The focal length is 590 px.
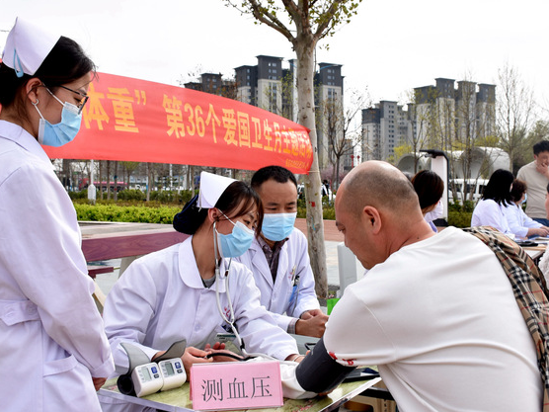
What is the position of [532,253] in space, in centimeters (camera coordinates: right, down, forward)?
(241, 44, 566)

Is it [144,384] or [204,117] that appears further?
[204,117]

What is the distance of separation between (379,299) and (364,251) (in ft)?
0.92

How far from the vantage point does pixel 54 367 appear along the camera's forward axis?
1.49 meters

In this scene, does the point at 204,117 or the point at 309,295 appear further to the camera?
the point at 204,117

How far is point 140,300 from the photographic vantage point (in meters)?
2.34

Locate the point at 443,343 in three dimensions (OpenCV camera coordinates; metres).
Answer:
(0.39, 0.32, 1.39)

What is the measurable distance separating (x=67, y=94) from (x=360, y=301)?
103 centimetres

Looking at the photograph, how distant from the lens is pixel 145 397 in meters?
1.86

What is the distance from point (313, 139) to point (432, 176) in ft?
10.6

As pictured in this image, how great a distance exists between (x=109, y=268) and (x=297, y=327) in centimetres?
279

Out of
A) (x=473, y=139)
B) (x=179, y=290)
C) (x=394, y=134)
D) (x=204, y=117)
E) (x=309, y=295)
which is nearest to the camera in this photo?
(x=179, y=290)

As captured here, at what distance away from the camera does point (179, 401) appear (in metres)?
1.83

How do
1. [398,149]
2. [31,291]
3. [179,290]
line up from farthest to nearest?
[398,149], [179,290], [31,291]

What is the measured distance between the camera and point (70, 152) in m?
4.58

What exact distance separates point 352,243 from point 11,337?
947mm

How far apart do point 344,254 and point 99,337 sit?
370 centimetres

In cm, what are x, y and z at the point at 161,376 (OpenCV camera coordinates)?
(-37, 56, 190)

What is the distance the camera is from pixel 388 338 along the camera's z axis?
1.44m

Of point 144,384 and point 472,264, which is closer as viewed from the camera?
point 472,264

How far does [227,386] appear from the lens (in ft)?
5.84

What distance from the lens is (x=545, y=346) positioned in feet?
4.61

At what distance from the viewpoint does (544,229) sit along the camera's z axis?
710 cm
